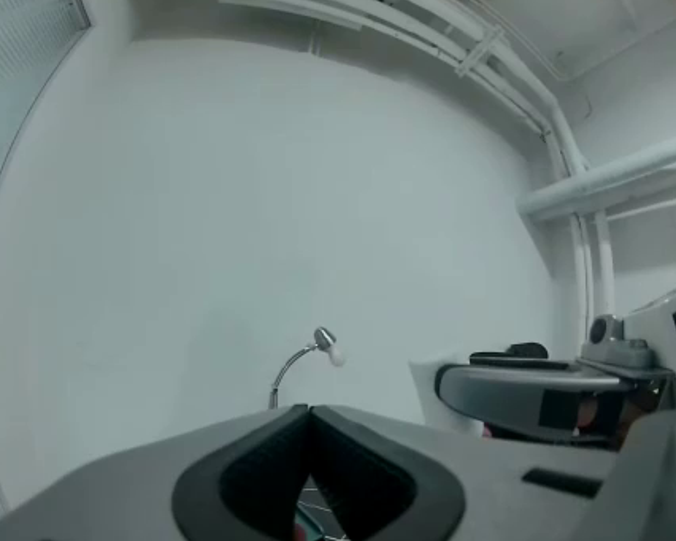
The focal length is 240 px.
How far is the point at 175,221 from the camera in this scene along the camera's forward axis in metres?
0.805

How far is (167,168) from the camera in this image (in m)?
0.819

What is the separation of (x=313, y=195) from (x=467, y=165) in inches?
44.51

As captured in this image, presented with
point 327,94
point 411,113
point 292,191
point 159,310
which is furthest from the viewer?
point 411,113

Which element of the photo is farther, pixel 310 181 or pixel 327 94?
pixel 327 94

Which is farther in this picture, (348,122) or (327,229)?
(348,122)

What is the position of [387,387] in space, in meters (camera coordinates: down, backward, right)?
(0.525, -1.002, 0.235)

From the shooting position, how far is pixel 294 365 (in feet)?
2.888

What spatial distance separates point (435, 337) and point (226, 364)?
0.970 m

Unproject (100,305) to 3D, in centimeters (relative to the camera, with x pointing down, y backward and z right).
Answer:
(11.4, -64.4, -88.9)

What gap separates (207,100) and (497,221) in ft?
6.018

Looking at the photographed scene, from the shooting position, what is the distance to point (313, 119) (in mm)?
1109

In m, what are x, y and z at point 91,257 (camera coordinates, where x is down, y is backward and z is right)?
(-0.073, -0.650, -0.945)

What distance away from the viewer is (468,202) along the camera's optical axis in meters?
1.404

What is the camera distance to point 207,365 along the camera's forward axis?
0.767m

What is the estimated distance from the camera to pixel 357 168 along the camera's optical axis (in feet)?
3.751

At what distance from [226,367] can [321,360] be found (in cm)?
37.7

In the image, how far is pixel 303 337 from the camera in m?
0.915

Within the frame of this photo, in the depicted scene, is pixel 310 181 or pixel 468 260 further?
pixel 468 260

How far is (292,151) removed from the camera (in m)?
1.036

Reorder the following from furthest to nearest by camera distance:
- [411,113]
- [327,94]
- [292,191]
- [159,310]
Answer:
[411,113] > [327,94] > [292,191] > [159,310]

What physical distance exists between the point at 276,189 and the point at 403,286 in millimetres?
717

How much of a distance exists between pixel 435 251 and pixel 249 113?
1.143 meters
